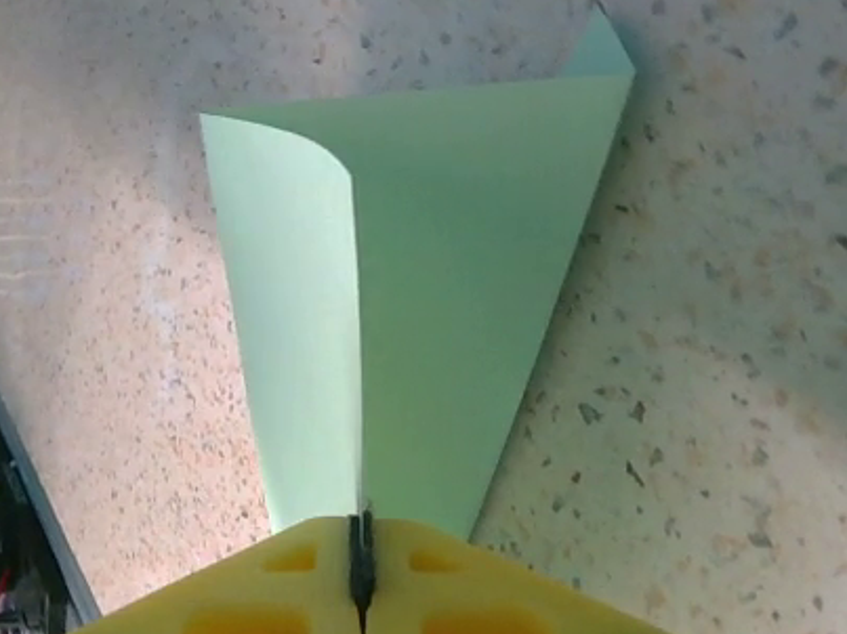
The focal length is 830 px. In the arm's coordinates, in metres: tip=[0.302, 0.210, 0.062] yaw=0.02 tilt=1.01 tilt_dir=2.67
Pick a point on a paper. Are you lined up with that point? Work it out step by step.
Paper: pixel (400, 227)
Spot straight below the gripper: (663, 472)
Offset right in the image ≈ -0.018 m
Offset up in the image ≈ 0.037 m
Image right, in the arm's axes = (cos(yaw), sin(yaw)) = (cos(0.02), sin(0.02)) = (1.000, 0.020)
Image up, in the arm's axes = (-sin(yaw), cos(yaw)) = (-0.020, 1.000)
Move = offset right · image right + offset up · image up = -0.018 · (1.000, 0.020) + 0.037 · (-0.020, 1.000) = (-0.019, 0.037) m
Goal = tip + move = (0.302, 0.210) + (-0.019, 0.037) = (0.283, 0.247) m
Length of the move = √((-0.019)² + 0.037²) = 0.042 m
Lined up (within 0.02 m)? 0.042 ≥ 0.02, so no
